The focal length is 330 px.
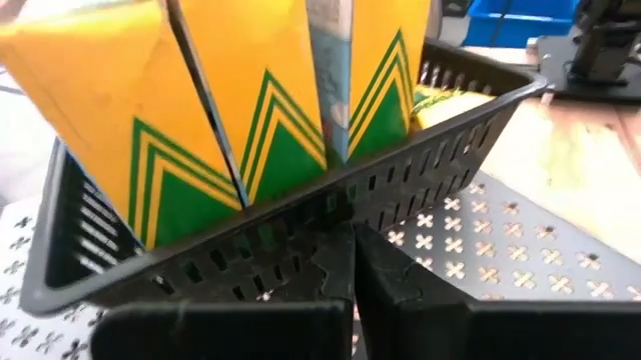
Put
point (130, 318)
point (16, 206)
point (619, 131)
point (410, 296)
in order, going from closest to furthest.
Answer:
1. point (130, 318)
2. point (410, 296)
3. point (16, 206)
4. point (619, 131)

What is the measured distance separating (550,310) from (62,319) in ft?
0.528

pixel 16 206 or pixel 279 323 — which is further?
pixel 16 206

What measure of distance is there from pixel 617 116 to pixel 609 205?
0.179 meters

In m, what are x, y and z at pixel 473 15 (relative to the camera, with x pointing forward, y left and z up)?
(1.472, -0.687, 0.769)

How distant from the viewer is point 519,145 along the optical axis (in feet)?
1.264

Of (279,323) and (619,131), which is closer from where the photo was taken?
(279,323)

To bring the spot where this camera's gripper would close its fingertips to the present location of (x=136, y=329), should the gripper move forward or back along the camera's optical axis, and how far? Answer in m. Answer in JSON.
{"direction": "back", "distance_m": 0.075}

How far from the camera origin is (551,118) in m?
0.420

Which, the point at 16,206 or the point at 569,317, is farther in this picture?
the point at 16,206

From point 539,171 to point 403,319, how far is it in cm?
36.6

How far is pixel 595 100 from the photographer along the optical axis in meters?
0.430

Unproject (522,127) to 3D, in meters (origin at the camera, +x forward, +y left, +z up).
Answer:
(0.412, -0.255, 0.071)

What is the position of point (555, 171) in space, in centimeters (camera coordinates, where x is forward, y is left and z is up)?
(34.5, -24.9, 1.2)

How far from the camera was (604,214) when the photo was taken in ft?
0.974

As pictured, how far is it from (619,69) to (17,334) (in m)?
0.614

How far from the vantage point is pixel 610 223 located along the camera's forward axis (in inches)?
11.36

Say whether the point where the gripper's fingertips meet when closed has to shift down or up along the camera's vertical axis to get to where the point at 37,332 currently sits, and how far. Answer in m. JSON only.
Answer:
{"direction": "down", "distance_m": 0.038}

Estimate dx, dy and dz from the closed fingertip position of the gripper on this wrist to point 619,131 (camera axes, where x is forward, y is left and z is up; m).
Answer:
(0.274, -0.344, 0.081)

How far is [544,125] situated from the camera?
16.09 inches

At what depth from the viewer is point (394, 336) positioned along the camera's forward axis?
6.2 cm

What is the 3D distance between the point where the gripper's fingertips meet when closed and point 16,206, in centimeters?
19.9

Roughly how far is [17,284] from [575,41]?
730 mm

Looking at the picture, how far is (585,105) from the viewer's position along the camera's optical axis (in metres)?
0.433

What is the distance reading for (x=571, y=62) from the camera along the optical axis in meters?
0.474

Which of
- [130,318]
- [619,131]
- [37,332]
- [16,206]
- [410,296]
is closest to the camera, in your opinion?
[130,318]

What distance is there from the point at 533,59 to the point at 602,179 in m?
0.297
